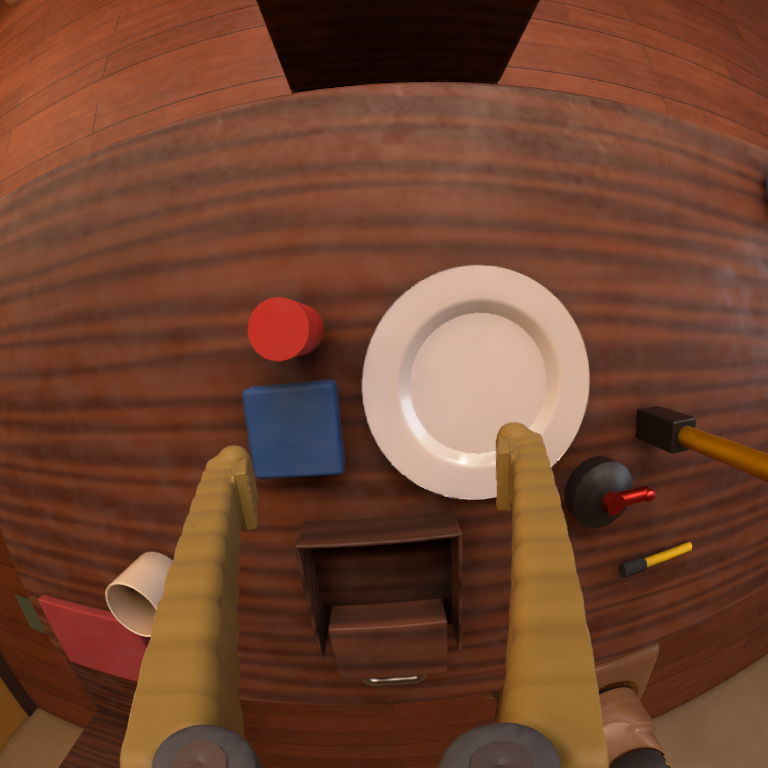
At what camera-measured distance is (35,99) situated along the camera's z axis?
102.7 cm

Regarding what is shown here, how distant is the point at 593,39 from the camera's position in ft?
3.429

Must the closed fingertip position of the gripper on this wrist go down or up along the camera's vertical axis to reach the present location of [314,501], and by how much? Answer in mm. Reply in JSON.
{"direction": "down", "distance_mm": 89}

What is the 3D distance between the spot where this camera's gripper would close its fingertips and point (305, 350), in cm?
17.5

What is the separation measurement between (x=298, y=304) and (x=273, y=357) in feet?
0.168

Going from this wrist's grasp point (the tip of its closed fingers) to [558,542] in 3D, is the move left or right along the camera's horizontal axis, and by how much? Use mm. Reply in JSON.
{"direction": "right", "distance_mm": 57}

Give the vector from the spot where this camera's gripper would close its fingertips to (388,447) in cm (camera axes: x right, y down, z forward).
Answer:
(1.0, 1.9, 19.7)

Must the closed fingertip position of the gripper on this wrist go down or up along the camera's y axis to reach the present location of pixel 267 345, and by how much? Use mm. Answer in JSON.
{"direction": "up", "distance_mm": 83}

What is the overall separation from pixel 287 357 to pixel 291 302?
0.048m

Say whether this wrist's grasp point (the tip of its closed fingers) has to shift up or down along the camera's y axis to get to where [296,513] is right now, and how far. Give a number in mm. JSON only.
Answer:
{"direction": "down", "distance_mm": 106}

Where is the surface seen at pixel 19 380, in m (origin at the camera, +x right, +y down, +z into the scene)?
(-0.556, -0.005, 0.428)

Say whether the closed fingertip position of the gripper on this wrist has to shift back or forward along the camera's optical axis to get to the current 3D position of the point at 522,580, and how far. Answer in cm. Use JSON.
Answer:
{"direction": "back", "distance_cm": 13.8}

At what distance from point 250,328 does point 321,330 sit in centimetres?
9.1

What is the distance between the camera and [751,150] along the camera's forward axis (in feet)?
1.273

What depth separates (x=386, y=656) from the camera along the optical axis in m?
0.419

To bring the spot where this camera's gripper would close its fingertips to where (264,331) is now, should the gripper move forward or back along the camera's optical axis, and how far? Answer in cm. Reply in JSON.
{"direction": "forward", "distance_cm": 10.8}

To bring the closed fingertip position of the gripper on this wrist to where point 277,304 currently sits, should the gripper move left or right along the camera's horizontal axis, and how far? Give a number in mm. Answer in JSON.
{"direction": "left", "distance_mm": 87}

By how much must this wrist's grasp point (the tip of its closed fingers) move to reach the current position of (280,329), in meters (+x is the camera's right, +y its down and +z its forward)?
(-0.084, -0.097, 0.108)

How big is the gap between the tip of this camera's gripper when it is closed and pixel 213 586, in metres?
0.139

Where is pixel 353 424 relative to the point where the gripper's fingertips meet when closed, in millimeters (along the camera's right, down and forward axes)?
(-28, -4, 211)
